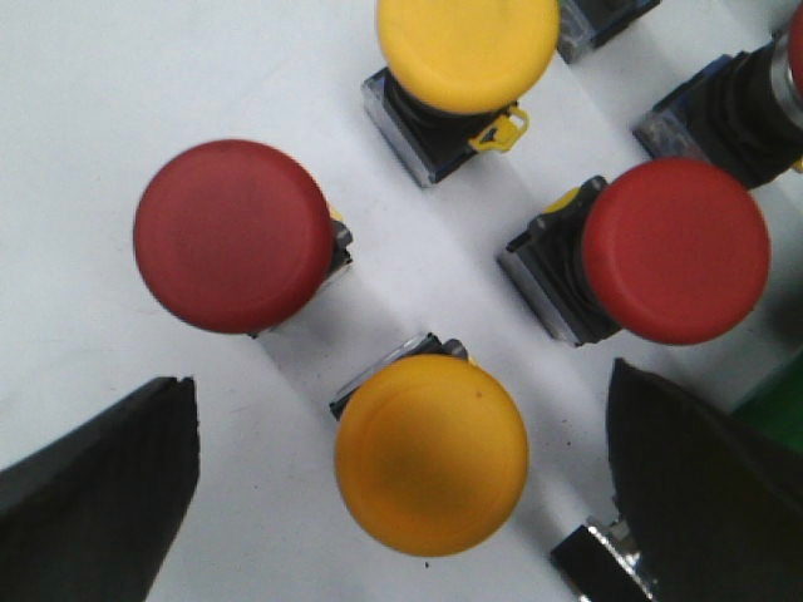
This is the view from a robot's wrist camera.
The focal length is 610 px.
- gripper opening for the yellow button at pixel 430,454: 37 mm.
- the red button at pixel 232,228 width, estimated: 37 mm.
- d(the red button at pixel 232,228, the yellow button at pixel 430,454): 58 mm.
